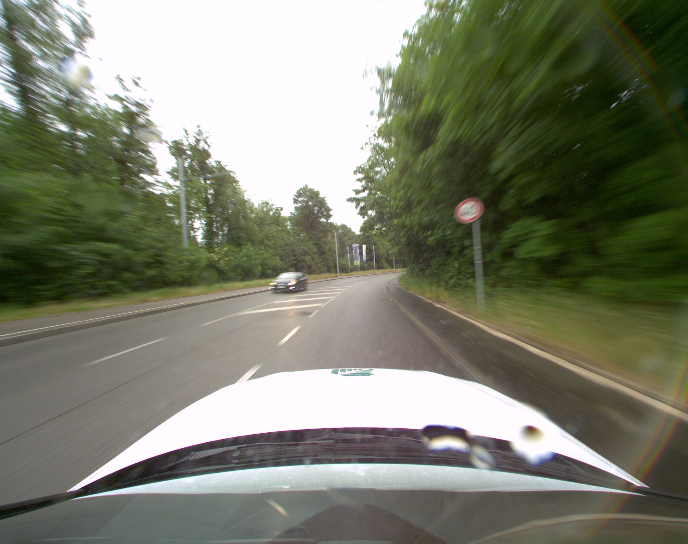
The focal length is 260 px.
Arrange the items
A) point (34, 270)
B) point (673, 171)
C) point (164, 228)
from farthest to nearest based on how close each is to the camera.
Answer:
point (164, 228), point (34, 270), point (673, 171)

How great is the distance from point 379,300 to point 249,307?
5.98 meters

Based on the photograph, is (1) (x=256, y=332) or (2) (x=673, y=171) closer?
(2) (x=673, y=171)

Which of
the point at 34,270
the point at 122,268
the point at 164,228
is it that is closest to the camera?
the point at 34,270

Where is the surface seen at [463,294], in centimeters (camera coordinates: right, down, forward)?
(408, 85, 912)

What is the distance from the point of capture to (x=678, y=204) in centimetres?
342

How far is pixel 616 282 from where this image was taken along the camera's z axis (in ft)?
14.7

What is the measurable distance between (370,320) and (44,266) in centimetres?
1524

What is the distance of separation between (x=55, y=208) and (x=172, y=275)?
616 cm

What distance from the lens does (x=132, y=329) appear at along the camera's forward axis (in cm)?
678

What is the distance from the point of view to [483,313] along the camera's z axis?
643 cm

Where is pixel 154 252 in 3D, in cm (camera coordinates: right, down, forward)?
(-1144, -103, 1518)

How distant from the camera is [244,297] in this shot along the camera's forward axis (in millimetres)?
14732

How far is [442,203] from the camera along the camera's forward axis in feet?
28.5

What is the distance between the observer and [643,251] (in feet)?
14.0

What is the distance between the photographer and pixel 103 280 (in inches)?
498

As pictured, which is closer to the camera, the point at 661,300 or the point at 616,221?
the point at 661,300

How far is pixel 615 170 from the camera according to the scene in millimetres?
4061

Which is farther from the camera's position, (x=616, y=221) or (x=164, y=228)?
(x=164, y=228)

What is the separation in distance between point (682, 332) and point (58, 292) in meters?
18.1

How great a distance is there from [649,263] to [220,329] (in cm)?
931

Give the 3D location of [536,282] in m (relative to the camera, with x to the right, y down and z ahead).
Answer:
(5.27, 0.33, 7.25)

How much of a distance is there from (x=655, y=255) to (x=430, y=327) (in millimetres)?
3939
